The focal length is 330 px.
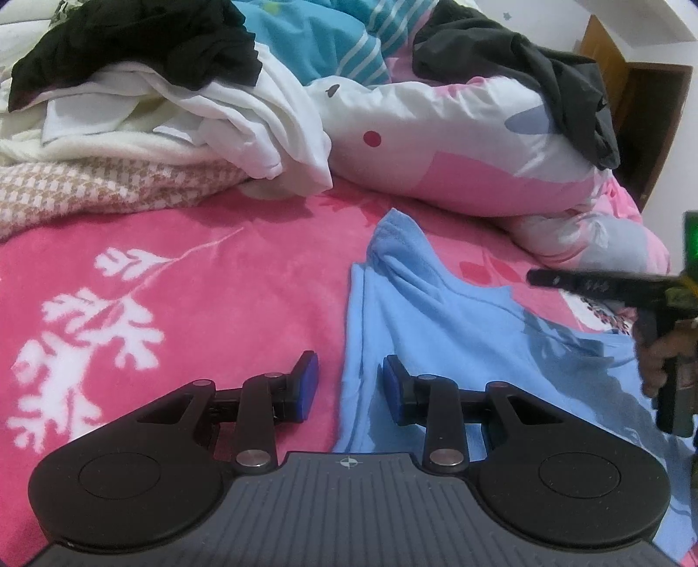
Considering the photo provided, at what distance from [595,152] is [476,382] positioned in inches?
14.80

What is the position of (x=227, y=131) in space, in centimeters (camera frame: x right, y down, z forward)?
(-8.6, -10.9, 20.0)

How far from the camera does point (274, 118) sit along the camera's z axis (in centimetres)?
21.6

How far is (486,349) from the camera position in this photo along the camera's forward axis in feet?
0.638

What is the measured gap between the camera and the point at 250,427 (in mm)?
71

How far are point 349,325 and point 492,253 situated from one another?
28.9 cm

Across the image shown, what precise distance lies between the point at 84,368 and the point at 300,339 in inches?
4.24

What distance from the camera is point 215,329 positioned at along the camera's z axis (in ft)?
0.490

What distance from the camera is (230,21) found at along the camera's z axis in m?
0.201

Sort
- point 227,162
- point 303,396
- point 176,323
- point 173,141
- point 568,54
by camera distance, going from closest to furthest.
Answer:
point 303,396, point 176,323, point 173,141, point 227,162, point 568,54

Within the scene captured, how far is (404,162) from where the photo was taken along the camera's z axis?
344mm

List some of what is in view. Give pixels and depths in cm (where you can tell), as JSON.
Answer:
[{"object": "checked beige blanket", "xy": [87, 187], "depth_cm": 16.2}, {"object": "light blue shirt", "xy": [436, 331], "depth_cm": 19.6}, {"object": "pink bedspread", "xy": [209, 279], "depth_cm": 17.9}, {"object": "dark grey garment", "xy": [545, 73], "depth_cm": 28.7}, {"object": "wooden door", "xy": [606, 54]}, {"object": "black garment", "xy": [144, 39]}]

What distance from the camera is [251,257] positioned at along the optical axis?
0.703 feet

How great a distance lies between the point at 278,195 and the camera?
302 mm

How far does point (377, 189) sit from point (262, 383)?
34.7cm

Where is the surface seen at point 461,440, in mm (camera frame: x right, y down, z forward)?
(25, 35, 66)

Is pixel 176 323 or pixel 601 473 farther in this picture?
pixel 176 323

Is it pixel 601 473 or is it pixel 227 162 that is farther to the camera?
pixel 227 162
